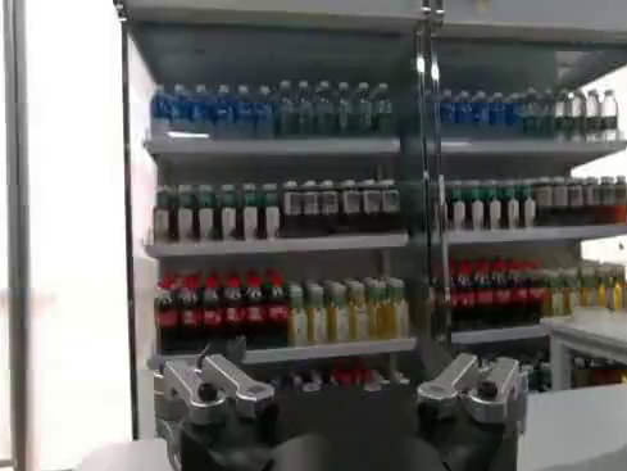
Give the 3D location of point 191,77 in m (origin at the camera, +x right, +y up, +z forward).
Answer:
(-0.486, 0.628, 1.686)

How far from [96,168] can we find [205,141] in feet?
2.645

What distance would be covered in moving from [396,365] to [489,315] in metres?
0.388

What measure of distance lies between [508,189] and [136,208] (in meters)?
1.339

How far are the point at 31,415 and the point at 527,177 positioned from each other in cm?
245.3

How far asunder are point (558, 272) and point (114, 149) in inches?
76.67

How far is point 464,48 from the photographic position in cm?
173.1

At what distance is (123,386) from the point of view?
6.159 ft

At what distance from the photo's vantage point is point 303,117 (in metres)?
1.531

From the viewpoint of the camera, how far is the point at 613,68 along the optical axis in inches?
73.38

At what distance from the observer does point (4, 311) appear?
1825mm

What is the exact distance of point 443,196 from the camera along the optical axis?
1383 millimetres

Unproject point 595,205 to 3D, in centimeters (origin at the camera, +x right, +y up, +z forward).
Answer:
(111.8, 11.6, 167.8)

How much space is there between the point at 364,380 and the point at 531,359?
674mm

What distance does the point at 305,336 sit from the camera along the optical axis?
1410 mm

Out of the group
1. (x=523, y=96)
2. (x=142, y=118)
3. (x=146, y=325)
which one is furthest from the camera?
(x=523, y=96)

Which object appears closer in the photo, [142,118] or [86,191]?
[142,118]

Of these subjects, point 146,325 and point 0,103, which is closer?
point 146,325

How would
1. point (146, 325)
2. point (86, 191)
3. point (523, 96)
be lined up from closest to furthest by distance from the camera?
point (146, 325), point (523, 96), point (86, 191)

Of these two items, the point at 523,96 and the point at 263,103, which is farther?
the point at 523,96

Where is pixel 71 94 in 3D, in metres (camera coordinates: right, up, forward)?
(-1.101, 0.640, 1.906)

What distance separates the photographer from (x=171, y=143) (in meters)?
1.403

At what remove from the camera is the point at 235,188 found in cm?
145.9
